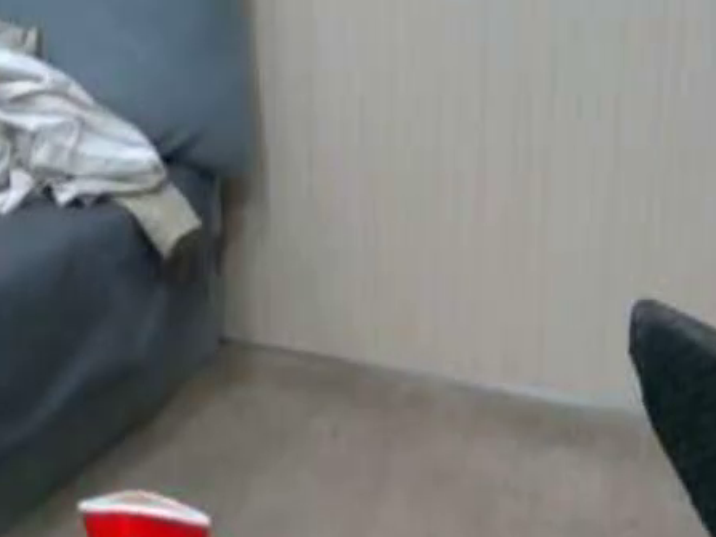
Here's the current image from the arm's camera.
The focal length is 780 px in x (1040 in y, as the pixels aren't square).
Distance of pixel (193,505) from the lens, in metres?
The camera is 1.020 m from pixel (193,505).
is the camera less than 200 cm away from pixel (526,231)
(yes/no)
yes
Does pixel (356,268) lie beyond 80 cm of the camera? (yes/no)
yes
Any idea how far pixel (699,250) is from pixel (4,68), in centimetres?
98.6 cm or so.
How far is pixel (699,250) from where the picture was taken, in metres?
Close to 1.131 m.
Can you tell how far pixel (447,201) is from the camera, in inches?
Depth: 48.9 in.
